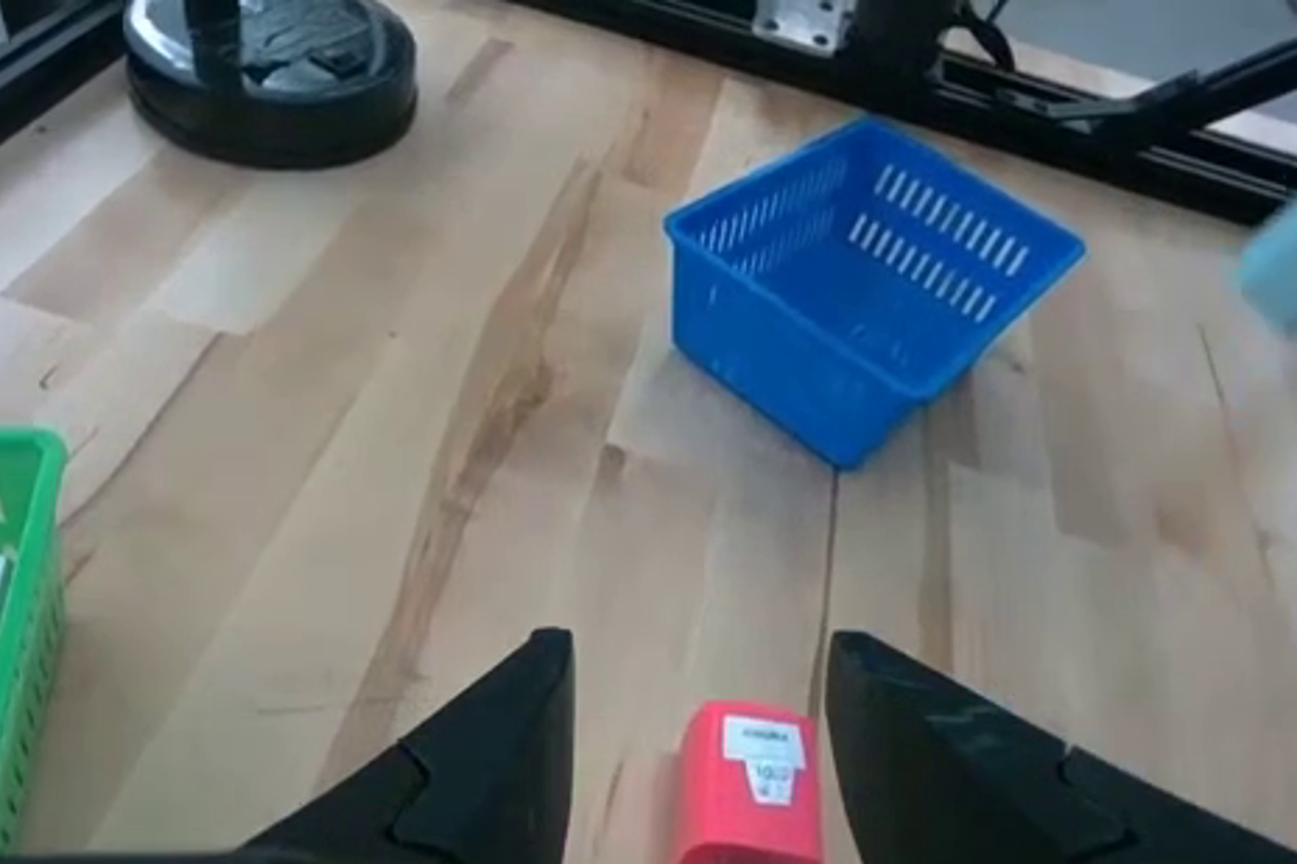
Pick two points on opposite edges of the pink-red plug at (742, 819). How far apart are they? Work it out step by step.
Physical size ≈ 3.5 cm
Opposite edges: (678, 815), (823, 826)
Size in pixels = √((823 − 678)² + (826 − 815)²) = 145 px
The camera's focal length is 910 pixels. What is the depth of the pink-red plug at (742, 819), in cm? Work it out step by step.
Distance from the camera = focal length × physical size ÷ size in pixels = 910 × 3.5 ÷ 145 = 22.0 cm
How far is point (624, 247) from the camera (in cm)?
40.1
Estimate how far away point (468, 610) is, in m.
0.270
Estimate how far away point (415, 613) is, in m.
0.266
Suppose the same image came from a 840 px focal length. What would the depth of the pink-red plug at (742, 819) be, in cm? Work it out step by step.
Distance from the camera = focal length × physical size ÷ size in pixels = 840 × 3.5 ÷ 145 = 20.3 cm
